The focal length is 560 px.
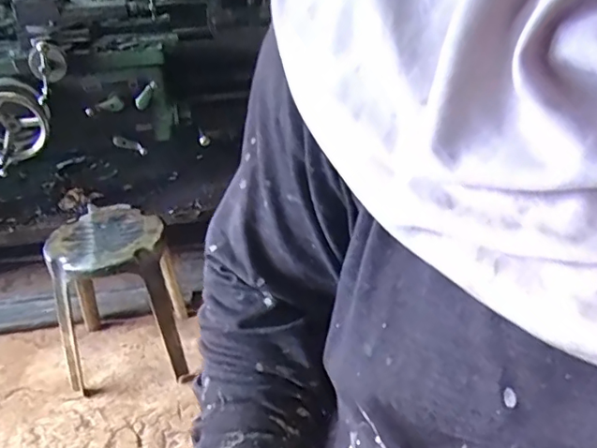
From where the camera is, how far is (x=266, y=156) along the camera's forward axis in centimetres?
30.8

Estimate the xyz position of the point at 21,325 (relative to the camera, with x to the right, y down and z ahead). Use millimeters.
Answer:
(-894, 328, 1798)

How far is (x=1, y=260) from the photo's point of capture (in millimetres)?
1973

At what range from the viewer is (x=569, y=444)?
18.5 cm

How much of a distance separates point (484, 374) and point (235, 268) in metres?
0.193

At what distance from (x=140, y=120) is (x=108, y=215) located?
347 millimetres

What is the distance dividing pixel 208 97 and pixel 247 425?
173.1 centimetres

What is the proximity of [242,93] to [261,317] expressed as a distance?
1.763 m

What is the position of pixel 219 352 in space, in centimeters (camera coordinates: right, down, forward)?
(-5.0, 8.2, 35.4)

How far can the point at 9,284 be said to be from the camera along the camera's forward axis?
1.963m

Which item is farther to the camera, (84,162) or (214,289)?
(84,162)

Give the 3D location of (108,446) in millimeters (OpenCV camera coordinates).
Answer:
(-494, 577, 1447)

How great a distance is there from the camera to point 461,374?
20.2 centimetres

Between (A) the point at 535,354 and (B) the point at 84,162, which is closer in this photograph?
(A) the point at 535,354

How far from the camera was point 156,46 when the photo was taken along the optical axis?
183.1 cm

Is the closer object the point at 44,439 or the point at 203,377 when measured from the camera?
the point at 203,377

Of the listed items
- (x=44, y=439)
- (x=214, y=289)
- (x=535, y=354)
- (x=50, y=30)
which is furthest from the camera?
(x=50, y=30)

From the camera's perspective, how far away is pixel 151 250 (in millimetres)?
1511

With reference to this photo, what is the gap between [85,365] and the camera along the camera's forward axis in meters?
1.622

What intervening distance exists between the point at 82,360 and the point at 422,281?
1615mm

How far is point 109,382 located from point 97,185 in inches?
41.05

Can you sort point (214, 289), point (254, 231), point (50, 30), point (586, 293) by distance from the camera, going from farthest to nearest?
point (50, 30) > point (214, 289) > point (254, 231) > point (586, 293)

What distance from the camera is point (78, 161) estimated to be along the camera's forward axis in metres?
2.373
